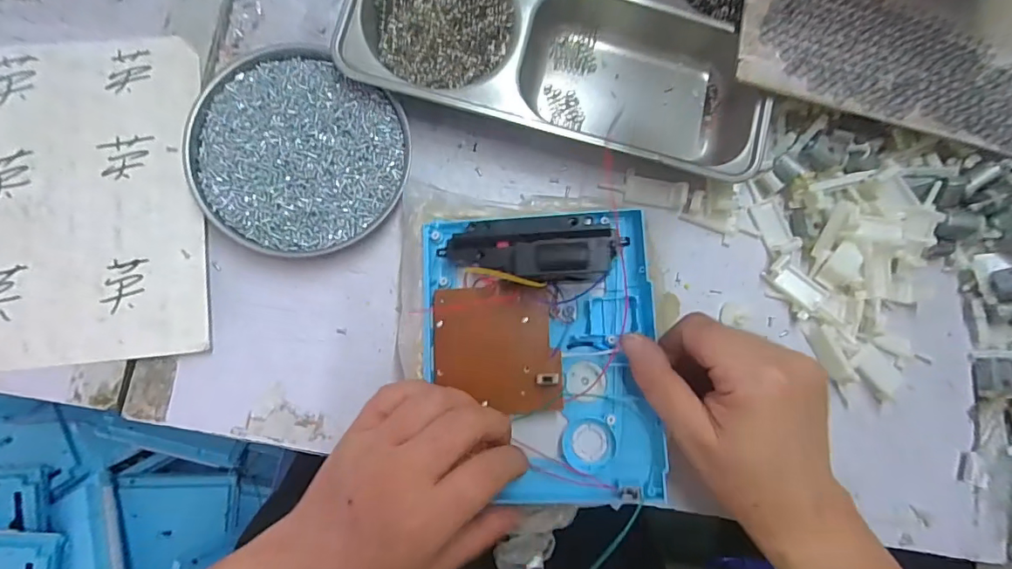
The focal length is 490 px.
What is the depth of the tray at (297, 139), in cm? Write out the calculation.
Endpoints: (183, 151), (409, 151)
Actual span ≈ 14.8 cm
Span in the image = 409 - 183 = 226 px
Distance from the camera = focal length × actual span / span in the image = 490 × 14.8 / 226 = 32.1 cm
